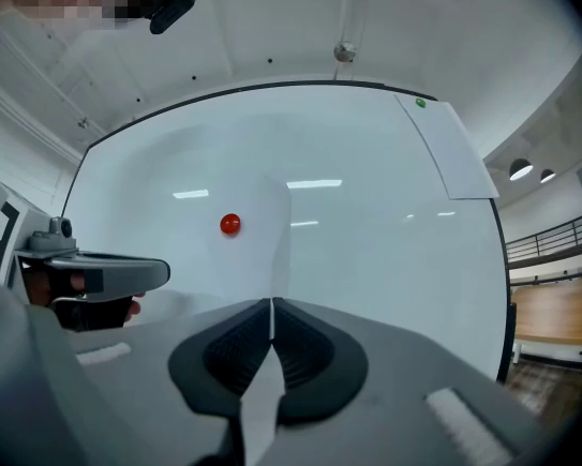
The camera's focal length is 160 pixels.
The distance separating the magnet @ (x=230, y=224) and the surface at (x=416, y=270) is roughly 26 centimeters.
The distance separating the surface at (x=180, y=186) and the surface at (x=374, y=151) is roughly 34 centimeters.
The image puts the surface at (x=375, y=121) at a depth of 26 centimeters.
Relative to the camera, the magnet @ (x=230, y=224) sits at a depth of 20 centimeters.
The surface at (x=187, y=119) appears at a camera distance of 27 centimeters.
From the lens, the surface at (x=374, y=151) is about 25 centimeters away.
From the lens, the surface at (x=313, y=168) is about 24 centimeters away.
